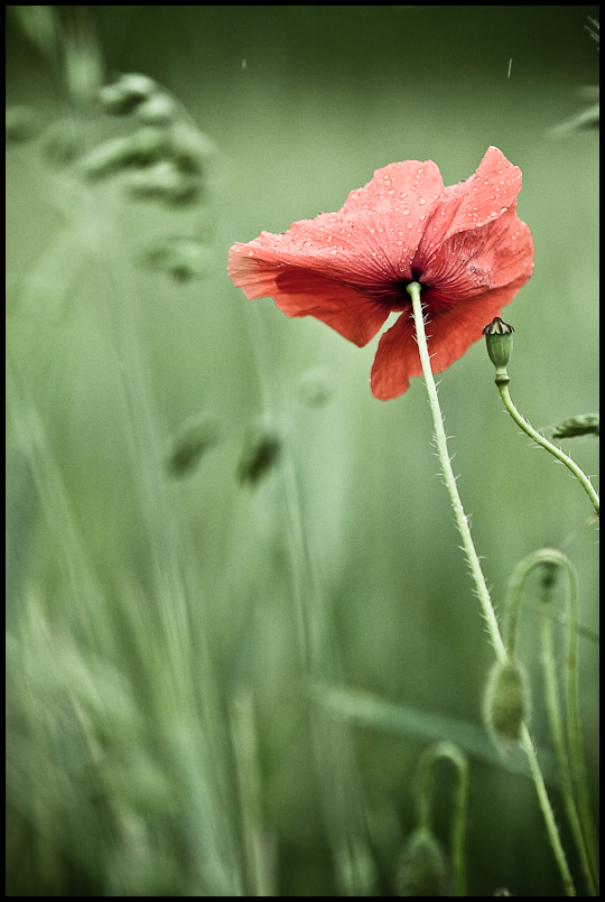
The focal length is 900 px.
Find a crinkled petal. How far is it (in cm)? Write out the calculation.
Location: (350, 234)
Edge pixels: (235, 284), (441, 189)
Apparent size = √((441 - 235)² + (284 - 189)²) = 227 px
Physical size ≈ 5.4 cm
Depth = focal length × physical size / apparent size = 900 × 5.4 / 227 = 21.4 cm
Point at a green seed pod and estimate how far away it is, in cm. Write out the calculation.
Location: (505, 701)
Edge pixels: (504, 745), (508, 661)
Apparent size = √((508 - 504)² + (745 - 661)²) = 84 px
Physical size ≈ 1.9 cm
Depth = focal length × physical size / apparent size = 900 × 1.9 / 84 = 20.4 cm
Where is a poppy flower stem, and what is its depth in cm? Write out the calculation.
Location: (483, 583)
Edge pixels: (411, 282), (568, 892)
Apparent size = √((568 - 411)² + (892 - 282)²) = 630 px
Physical size ≈ 13.6 cm
Depth = focal length × physical size / apparent size = 900 × 13.6 / 630 = 19.4 cm
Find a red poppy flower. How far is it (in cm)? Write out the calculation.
Location: (399, 254)
Edge pixels: (247, 295), (529, 234)
Apparent size = √((529 - 247)² + (295 - 234)²) = 289 px
Physical size ≈ 7.0 cm
Depth = focal length × physical size / apparent size = 900 × 7.0 / 289 = 21.8 cm
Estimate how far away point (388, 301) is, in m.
0.23
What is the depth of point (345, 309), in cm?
23.8
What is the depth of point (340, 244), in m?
0.21
